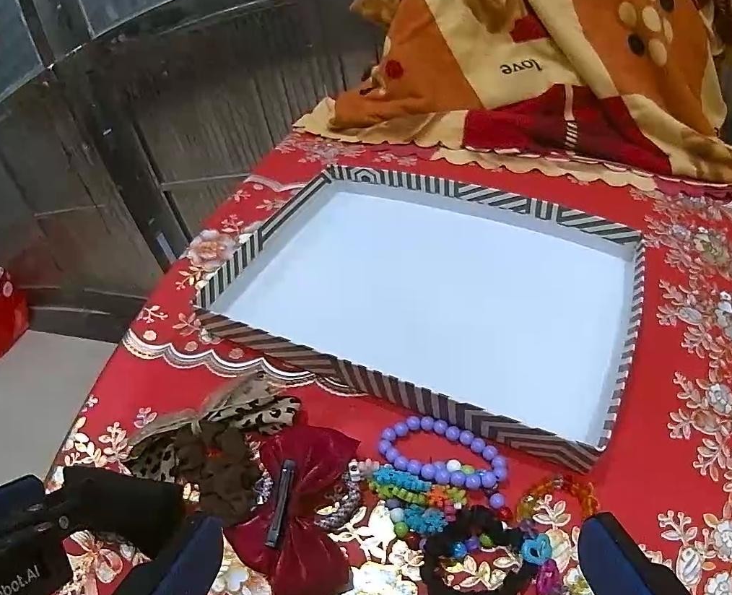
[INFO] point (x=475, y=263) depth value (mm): 385
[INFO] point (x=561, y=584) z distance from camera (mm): 193
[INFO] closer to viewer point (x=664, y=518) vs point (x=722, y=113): point (x=664, y=518)
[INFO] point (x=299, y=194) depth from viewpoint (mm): 451
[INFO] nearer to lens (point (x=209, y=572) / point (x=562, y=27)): point (x=209, y=572)
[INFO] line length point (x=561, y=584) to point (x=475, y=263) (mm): 269
